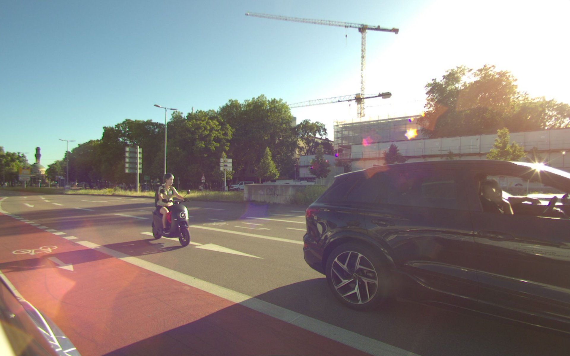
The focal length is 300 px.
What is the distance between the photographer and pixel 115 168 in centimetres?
7968

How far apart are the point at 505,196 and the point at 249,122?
78.1m

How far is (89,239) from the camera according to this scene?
25.8 feet

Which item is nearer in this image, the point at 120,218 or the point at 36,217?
the point at 120,218

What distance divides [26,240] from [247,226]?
234 inches

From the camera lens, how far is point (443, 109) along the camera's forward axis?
5237 centimetres

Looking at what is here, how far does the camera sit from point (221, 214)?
13352 mm

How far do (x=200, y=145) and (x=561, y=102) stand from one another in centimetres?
6817

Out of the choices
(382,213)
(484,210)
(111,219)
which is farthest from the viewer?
(111,219)

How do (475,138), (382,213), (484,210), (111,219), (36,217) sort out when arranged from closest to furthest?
(484,210)
(382,213)
(111,219)
(36,217)
(475,138)

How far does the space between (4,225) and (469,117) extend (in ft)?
221

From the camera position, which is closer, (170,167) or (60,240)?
(60,240)

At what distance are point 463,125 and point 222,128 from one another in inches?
1910

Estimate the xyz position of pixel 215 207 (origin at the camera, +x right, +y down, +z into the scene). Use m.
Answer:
(-3.70, 1.70, 16.80)

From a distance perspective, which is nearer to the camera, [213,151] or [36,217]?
[36,217]

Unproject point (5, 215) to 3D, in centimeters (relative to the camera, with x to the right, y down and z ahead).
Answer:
(-1321, 182, 1424)

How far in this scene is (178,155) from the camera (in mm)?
60856

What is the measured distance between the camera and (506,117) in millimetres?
50431

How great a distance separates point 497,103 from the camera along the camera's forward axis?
4622 cm

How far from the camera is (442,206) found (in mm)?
2891

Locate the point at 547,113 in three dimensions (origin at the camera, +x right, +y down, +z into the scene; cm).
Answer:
(4821, -1108, 5348)

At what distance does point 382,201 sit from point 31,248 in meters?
7.84

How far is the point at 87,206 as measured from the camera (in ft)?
62.8
